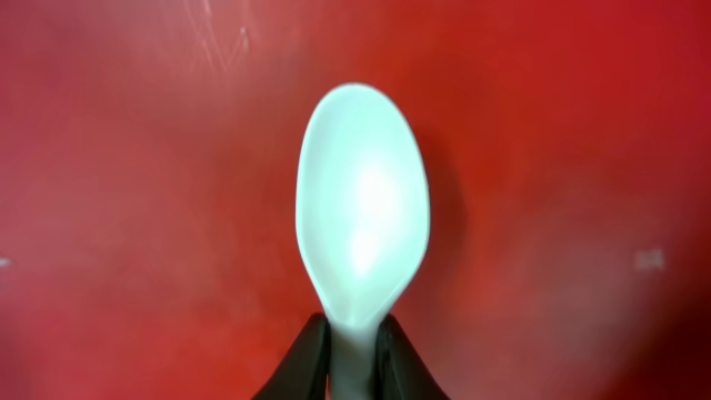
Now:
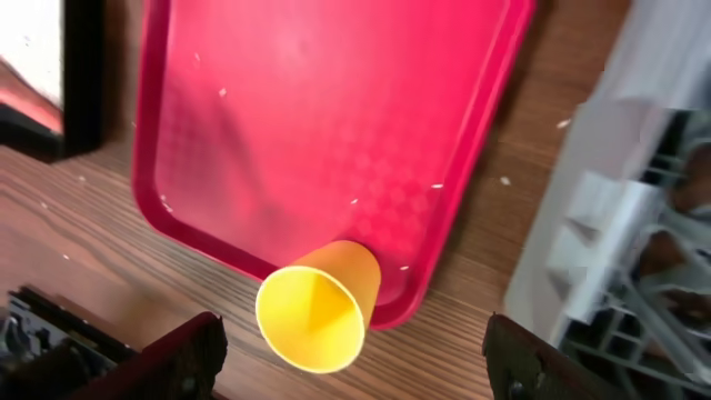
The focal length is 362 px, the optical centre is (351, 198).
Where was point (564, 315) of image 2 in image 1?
out of view
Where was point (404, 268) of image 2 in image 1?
out of view
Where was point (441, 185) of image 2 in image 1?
out of view
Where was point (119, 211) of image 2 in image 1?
out of view
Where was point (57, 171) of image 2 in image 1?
out of view
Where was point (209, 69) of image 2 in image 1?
out of view
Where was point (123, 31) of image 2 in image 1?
out of view
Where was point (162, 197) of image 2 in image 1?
out of view
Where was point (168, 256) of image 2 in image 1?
out of view
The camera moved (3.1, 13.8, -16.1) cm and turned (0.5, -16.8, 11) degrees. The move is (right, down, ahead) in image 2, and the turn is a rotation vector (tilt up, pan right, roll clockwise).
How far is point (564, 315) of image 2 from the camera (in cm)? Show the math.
Same point in image 1: out of view, so can't triangulate
Depth ~ 16.4 cm
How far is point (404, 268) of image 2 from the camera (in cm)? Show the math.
Same point in image 1: out of view, so can't triangulate
Depth ~ 29.0 cm
